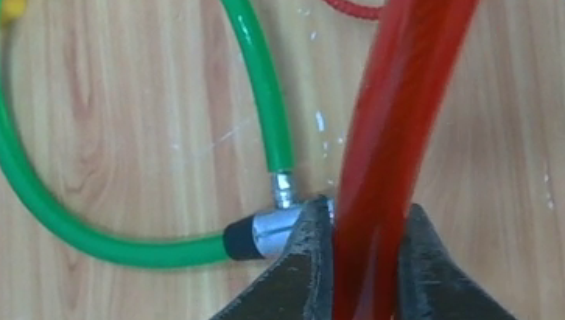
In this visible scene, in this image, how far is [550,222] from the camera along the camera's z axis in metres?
0.232

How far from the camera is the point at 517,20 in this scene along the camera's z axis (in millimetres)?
241

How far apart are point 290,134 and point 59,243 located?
0.168 metres

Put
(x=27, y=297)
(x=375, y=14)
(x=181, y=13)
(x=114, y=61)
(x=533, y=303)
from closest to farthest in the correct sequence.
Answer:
(x=533, y=303)
(x=375, y=14)
(x=181, y=13)
(x=114, y=61)
(x=27, y=297)

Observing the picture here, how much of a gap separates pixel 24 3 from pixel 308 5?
0.653ft

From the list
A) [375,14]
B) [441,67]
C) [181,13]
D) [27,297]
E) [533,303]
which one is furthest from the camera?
[27,297]

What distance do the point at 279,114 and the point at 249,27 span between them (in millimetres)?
38

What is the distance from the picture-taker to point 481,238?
24.7cm

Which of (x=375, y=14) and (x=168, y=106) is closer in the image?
(x=375, y=14)

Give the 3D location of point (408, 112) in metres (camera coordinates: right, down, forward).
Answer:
(0.018, -0.007, 0.093)

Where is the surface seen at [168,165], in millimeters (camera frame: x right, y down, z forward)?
(-54, 2, 340)

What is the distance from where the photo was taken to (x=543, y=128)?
234 mm

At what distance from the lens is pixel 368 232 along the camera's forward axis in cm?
10.7

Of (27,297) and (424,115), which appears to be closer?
(424,115)

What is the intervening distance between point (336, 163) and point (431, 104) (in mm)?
191

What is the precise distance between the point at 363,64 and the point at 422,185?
57 millimetres

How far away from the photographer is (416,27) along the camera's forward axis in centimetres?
8.7

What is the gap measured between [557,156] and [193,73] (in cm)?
17.9

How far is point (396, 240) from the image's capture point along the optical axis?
0.356 feet

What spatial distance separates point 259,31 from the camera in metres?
0.283

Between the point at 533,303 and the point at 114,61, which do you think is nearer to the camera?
the point at 533,303

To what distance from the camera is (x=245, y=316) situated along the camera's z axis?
0.089 m

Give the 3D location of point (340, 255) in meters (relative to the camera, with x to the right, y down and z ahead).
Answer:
(0.010, 0.016, 0.111)
